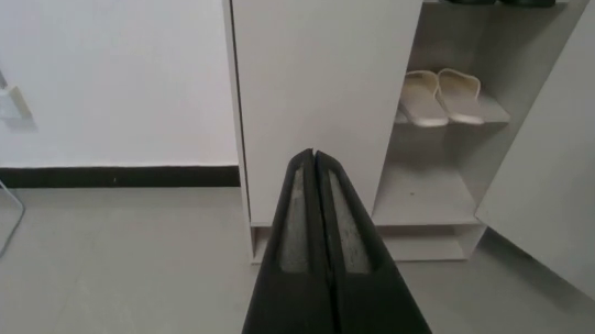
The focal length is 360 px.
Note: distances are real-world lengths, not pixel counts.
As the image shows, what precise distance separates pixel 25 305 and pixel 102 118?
405 millimetres

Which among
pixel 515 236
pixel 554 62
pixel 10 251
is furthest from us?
pixel 10 251

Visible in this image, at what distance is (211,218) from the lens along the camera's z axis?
0.842m

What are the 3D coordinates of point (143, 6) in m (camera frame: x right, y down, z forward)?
(-0.277, -0.289, 0.644)

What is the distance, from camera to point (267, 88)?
1.560ft

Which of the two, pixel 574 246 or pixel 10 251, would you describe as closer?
pixel 574 246

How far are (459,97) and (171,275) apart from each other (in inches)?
25.36

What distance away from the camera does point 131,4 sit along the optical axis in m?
0.642

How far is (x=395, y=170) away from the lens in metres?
0.791

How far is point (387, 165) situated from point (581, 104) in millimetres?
367

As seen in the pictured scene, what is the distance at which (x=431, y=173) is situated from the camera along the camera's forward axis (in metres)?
0.791

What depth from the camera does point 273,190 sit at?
1.949 feet

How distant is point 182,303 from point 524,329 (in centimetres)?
64.9

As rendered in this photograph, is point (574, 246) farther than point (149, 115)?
No

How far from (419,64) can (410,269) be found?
1.397 feet

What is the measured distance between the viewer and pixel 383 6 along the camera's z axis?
0.425m

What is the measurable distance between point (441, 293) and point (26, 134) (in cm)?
96.8

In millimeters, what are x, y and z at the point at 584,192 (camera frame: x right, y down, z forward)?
(412, 37, 528)

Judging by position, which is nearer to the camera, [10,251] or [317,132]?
[317,132]

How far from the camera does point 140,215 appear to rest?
0.839 m

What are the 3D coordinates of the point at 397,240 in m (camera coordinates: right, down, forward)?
(0.218, 0.161, 0.795)

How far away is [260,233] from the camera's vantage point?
0.791 metres

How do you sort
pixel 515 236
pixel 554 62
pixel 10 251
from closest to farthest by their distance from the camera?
pixel 554 62 → pixel 515 236 → pixel 10 251
